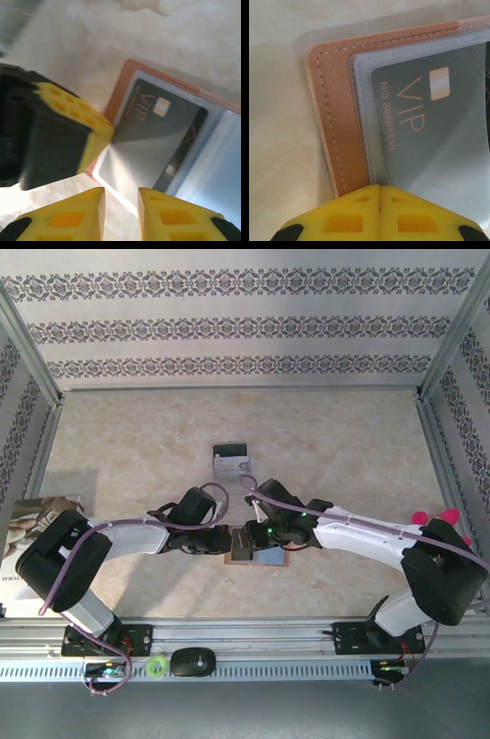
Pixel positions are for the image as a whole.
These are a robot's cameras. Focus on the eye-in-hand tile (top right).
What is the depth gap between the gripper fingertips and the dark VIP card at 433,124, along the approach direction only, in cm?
1.4 centimetres
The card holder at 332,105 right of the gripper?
no
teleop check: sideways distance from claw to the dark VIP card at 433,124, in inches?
right: 0.8 inches
